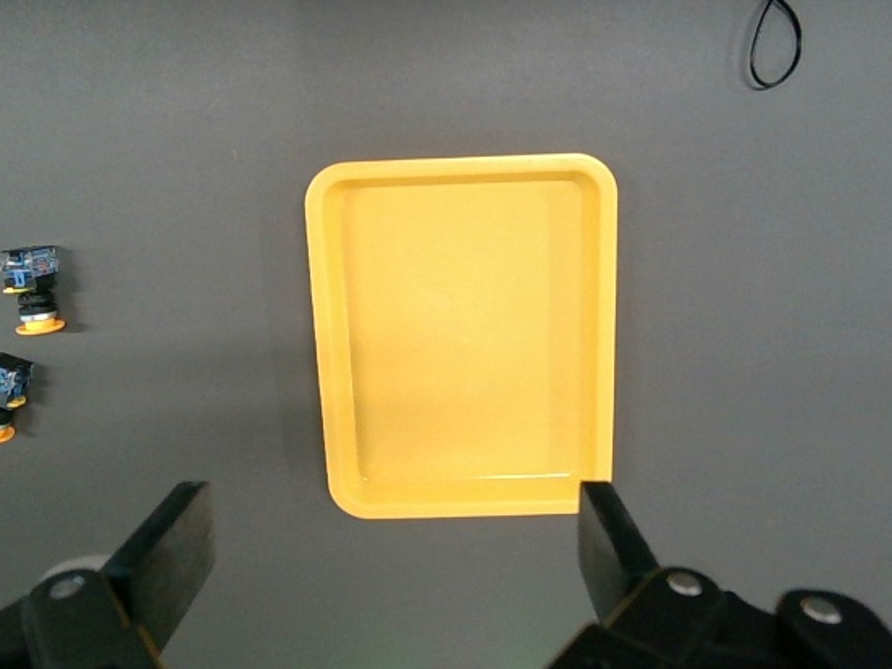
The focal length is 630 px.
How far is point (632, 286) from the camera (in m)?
0.569
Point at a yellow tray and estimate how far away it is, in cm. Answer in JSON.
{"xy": [461, 272], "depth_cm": 57.0}
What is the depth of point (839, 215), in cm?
55.0
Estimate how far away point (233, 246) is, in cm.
57.5
